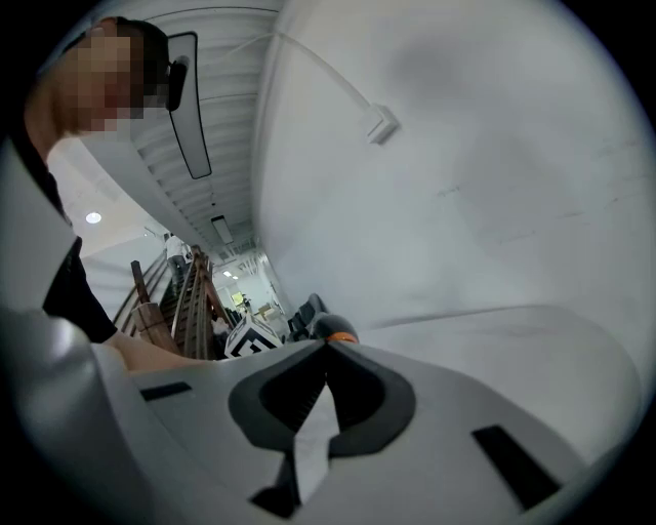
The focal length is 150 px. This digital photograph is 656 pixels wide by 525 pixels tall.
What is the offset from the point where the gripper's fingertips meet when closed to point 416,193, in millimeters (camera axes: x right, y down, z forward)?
(250, -242, 274)

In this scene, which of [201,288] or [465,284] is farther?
[201,288]

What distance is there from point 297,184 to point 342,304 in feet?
2.759

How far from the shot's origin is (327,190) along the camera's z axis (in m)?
0.696

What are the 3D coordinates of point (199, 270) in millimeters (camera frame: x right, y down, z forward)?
(-2231, 163, 2187)

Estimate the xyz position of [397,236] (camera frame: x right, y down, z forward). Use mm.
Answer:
(227, -82, 494)

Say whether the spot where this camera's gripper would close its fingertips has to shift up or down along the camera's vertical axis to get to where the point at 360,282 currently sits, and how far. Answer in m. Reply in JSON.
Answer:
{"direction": "down", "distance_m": 0.058}

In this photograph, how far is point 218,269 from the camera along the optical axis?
4.276 m

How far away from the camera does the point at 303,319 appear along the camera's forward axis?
58.40 inches

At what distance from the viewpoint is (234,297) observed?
491.4 centimetres

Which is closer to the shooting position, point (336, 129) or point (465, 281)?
point (465, 281)

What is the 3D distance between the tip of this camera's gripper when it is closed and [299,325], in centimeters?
154.5

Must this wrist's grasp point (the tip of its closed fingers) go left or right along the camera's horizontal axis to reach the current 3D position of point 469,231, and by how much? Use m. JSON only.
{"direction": "right", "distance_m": 0.351}

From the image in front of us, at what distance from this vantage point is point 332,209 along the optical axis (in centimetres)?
72.6

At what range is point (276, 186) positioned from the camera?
120.2cm

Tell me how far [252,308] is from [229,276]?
143.6cm

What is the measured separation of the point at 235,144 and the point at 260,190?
0.602 metres

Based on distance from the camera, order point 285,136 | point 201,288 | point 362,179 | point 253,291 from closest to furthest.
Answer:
point 362,179, point 285,136, point 201,288, point 253,291

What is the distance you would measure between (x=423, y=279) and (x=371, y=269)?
0.241 metres

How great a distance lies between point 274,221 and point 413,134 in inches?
62.14

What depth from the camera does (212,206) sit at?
6.663ft

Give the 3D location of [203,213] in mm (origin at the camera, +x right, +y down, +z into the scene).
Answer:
(-2033, -756, 2030)

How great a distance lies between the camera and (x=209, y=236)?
107.95 inches

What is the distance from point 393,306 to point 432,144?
0.597 metres

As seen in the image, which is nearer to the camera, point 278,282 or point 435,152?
point 435,152

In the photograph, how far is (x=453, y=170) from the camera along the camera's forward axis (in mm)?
278

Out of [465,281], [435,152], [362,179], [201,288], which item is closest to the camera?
[435,152]
